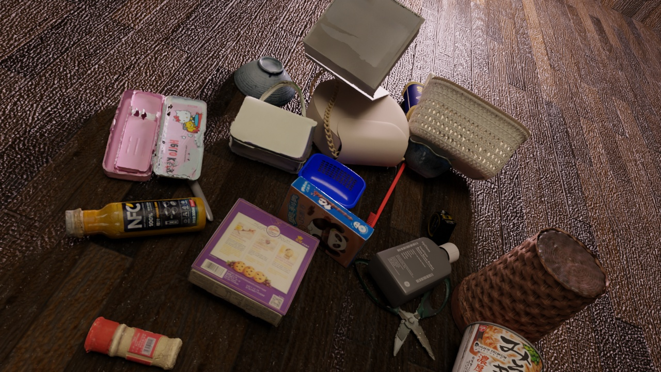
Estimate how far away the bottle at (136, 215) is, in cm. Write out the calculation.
Edges: (65, 225), (206, 212)
Actual span ≈ 20.6 cm
Span in the image = √((206 - 65)² + (225 - 212)²) = 142 px
Focal length ≈ 470 px
Depth = focal length × actual span / span in the image = 470 × 20.6 / 142 = 68.2 cm
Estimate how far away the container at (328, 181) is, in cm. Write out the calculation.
Edges: (307, 160), (360, 197)
Actual span ≈ 11.8 cm
Span in the image = √((360 - 307)² + (197 - 160)²) = 65 px
Depth = focal length × actual span / span in the image = 470 × 11.8 / 65 = 85.3 cm
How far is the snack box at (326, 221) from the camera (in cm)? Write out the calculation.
Edges: (286, 194), (360, 249)
Actual span ≈ 15.3 cm
Span in the image = √((360 - 286)² + (249 - 194)²) = 92 px
Depth = focal length × actual span / span in the image = 470 × 15.3 / 92 = 78.2 cm
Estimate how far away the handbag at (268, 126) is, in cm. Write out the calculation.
Edges: (290, 80), (262, 162)
Actual span ≈ 16.6 cm
Span in the image = √((290 - 262)² + (162 - 80)²) = 87 px
Depth = focal length × actual span / span in the image = 470 × 16.6 / 87 = 89.7 cm
